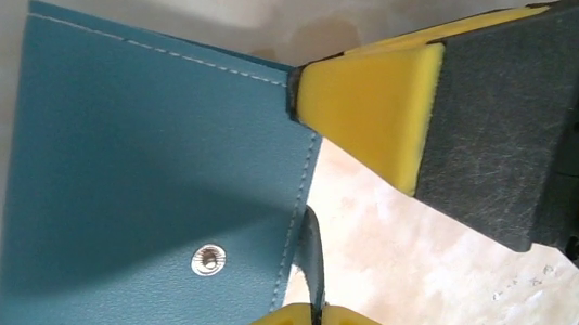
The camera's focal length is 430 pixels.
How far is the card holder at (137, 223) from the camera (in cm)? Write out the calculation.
Physical size ≈ 6.9 cm
Edges: (3, 215), (293, 248)
Size in pixels = √((293 - 3)² + (248 - 215)²) = 292 px
Depth = focal length × physical size / size in pixels = 430 × 6.9 / 292 = 10.2 cm
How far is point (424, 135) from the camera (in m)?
0.094
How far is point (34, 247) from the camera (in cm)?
9.5
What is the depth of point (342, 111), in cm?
10.5
